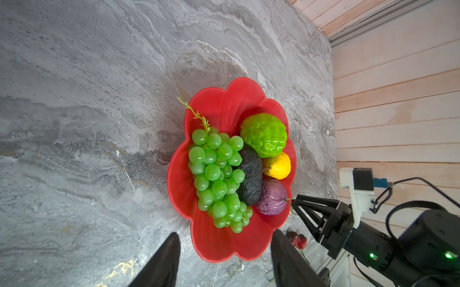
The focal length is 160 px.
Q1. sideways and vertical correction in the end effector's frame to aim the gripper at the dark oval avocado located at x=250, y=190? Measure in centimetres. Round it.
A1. In the end effector's frame, pointing the fingers straight at the dark oval avocado located at x=250, y=190 calls for a shift of 4 cm right and 8 cm down.

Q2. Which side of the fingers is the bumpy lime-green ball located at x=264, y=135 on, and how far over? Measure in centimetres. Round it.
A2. Centering the tool tip on the bumpy lime-green ball located at x=264, y=135 calls for a sideways translation of 6 cm right.

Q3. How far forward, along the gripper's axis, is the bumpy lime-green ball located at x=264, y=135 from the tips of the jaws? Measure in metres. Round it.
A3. The fingertips would draw even with the bumpy lime-green ball located at x=264, y=135 after a forward move of 0.16 m.

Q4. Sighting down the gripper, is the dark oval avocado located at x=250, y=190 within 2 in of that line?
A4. no

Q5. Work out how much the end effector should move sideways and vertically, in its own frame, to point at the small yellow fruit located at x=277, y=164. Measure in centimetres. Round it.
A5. In the gripper frame, pointing the fingers straight at the small yellow fruit located at x=277, y=164 calls for a shift of 9 cm right and 6 cm down.

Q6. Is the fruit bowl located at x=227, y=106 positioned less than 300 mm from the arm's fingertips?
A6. yes

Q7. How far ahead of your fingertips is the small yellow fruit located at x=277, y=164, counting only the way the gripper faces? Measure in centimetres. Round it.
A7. Only counting the approach direction, the small yellow fruit located at x=277, y=164 is forward of the fingertip plane by 17 cm.

